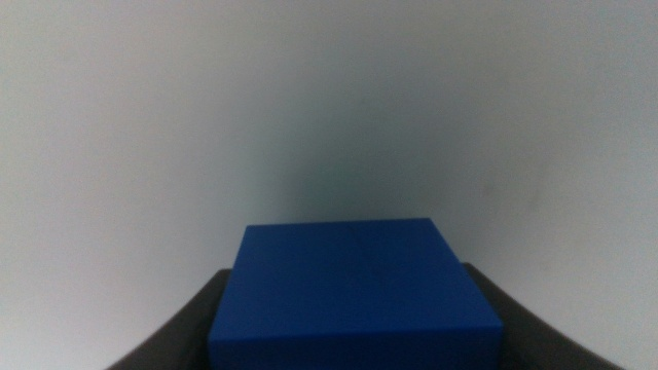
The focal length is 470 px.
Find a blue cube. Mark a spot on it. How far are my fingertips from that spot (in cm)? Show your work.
Where the fingertips would meet: pixel (343, 306), depth ≈ 11.9 cm
Blue cube: pixel (353, 296), depth ≈ 9.8 cm
Forward = object depth - fingertip depth = 9.8 - 11.9 = -2.1 cm
Right of the fingertips ≈ 0.1 cm
Down from the fingertips ≈ -0.8 cm
Total distance = √(forward² + right² + down²) = √((-2.1)² + 0.1² + (-0.8)²) = 2.2 cm
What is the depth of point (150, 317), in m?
0.153
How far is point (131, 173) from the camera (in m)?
0.138
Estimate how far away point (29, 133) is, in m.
0.133
